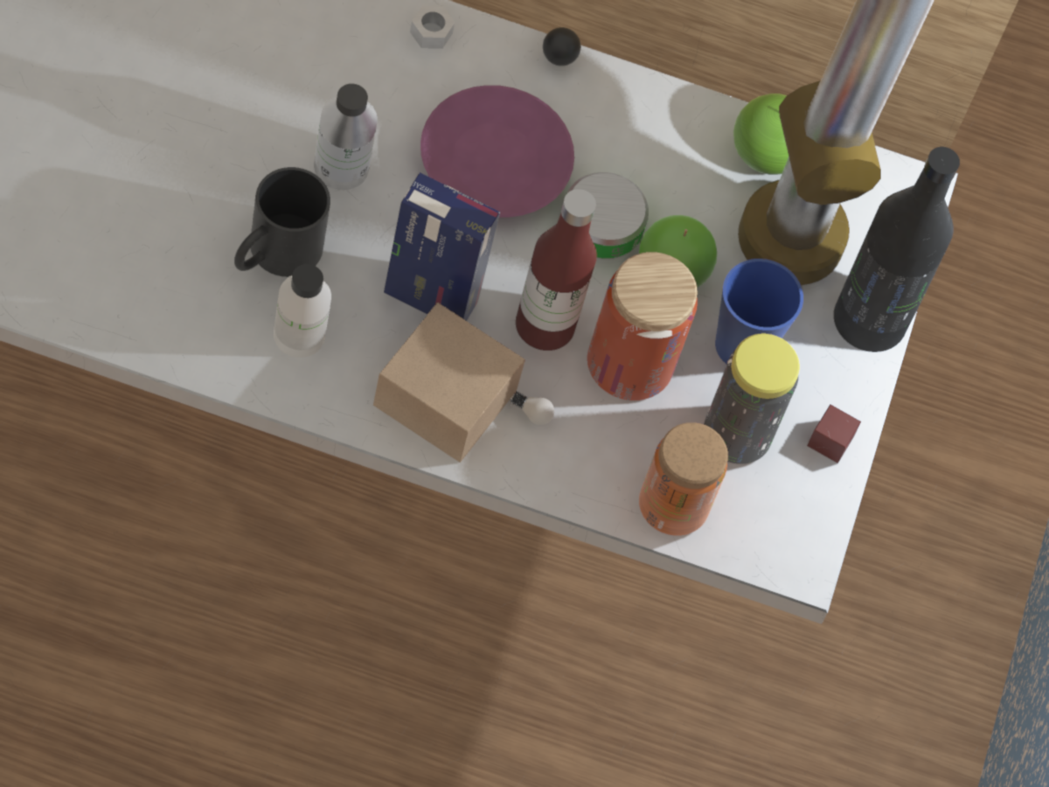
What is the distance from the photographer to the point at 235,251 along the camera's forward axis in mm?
3214

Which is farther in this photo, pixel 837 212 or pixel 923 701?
pixel 923 701

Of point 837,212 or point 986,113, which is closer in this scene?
point 837,212

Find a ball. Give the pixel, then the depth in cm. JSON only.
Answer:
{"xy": [561, 46], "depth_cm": 333.5}

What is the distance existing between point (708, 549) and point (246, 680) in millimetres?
763

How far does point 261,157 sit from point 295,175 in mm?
107

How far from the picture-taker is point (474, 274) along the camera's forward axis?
10.193 feet

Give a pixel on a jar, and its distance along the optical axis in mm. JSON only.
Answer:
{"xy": [753, 396], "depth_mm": 3060}

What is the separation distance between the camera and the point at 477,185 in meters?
3.28

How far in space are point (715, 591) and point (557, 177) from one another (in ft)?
2.37

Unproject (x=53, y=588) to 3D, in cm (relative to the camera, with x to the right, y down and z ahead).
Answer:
(-53.4, 22.1, 370.9)

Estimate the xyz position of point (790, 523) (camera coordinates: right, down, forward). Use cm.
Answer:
(25.7, 12.5, 315.5)

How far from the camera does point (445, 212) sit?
120.62 inches

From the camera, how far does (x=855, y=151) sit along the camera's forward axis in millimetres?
3093

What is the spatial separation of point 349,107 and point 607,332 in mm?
333

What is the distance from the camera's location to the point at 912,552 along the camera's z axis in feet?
12.72

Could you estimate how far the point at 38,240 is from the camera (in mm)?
3191

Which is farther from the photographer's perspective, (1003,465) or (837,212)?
(1003,465)

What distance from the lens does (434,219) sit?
3.06m
